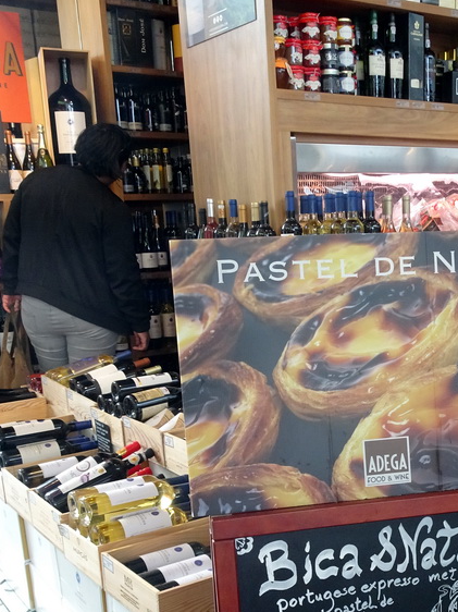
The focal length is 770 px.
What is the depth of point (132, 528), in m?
2.188
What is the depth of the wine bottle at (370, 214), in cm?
377.0
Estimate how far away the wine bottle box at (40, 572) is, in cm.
261.9
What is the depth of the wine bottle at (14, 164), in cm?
451.6
